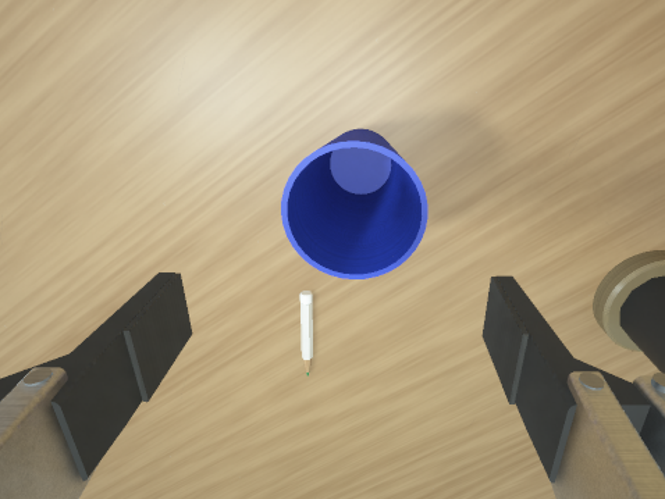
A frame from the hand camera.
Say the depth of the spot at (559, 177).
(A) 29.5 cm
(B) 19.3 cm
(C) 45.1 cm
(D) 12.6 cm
A

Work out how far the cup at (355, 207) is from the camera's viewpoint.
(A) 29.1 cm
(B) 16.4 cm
A

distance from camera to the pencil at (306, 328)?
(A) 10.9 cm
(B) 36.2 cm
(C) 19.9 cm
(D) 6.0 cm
B

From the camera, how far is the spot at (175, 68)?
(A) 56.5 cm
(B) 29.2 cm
B

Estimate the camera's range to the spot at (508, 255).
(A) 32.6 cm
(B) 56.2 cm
A

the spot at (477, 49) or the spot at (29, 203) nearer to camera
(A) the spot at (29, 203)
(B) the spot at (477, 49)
B

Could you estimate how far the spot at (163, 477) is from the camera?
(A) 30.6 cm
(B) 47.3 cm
B

